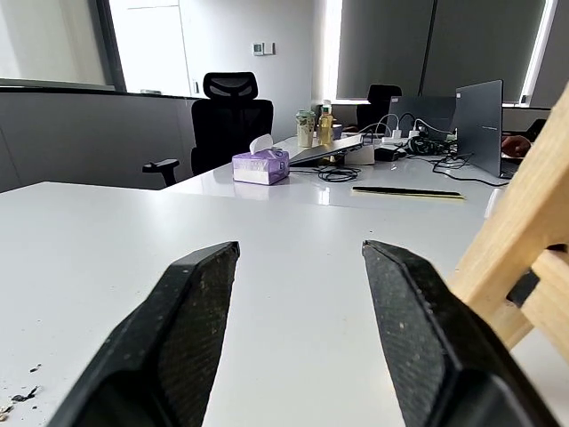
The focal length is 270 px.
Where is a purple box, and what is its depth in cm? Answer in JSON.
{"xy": [265, 166], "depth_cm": 59.5}
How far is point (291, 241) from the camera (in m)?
0.351
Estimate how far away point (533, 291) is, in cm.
9.8
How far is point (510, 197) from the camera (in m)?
0.103
